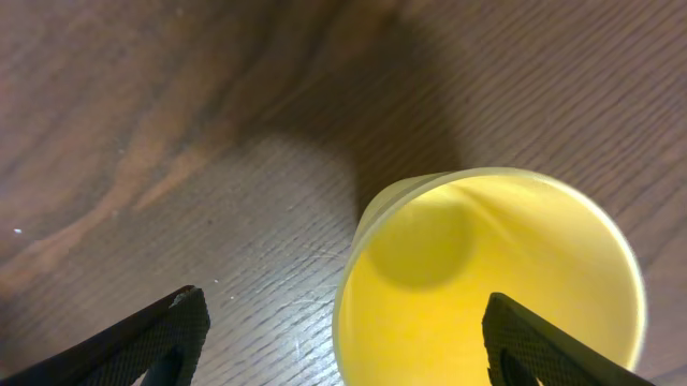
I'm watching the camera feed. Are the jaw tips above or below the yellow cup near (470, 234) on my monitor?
below
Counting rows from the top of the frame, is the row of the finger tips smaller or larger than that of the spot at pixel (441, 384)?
smaller
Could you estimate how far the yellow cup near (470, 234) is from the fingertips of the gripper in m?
0.090
